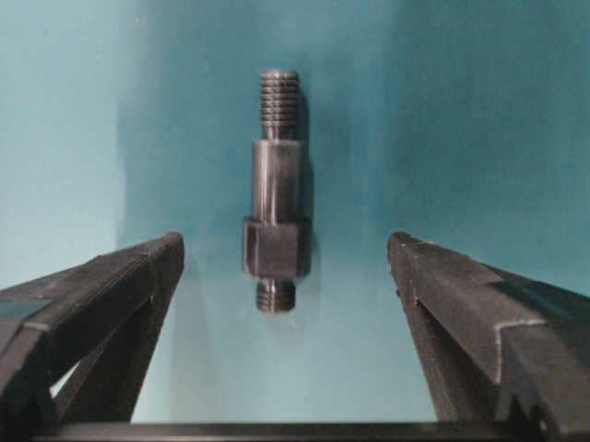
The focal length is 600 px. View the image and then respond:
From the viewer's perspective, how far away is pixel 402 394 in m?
0.18

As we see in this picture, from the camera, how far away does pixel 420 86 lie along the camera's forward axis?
0.16m

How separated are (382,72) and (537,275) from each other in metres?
0.08

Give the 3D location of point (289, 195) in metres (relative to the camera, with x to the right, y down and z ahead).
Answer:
(0.000, -0.009, 0.159)

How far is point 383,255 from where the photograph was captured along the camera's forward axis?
0.17 metres

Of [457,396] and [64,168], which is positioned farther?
[64,168]

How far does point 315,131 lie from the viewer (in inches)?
6.54

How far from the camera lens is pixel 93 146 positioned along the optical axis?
16.6 centimetres

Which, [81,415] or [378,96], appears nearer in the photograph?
[81,415]

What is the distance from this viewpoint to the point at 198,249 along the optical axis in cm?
17.3

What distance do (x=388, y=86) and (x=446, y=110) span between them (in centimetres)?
1.8

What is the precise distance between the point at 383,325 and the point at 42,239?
4.03 inches

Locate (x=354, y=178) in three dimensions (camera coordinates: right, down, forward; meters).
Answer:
(0.018, -0.015, 0.169)

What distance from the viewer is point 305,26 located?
16.0cm

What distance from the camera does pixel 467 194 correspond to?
17.1 cm

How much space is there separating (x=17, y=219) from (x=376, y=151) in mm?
104

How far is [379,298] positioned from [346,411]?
3.8cm

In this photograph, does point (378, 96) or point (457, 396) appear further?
point (378, 96)

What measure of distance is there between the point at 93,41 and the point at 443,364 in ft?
0.39

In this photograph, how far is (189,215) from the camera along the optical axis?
17.1cm

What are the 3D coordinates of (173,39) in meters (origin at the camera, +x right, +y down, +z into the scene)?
(-0.031, -0.051, 0.160)
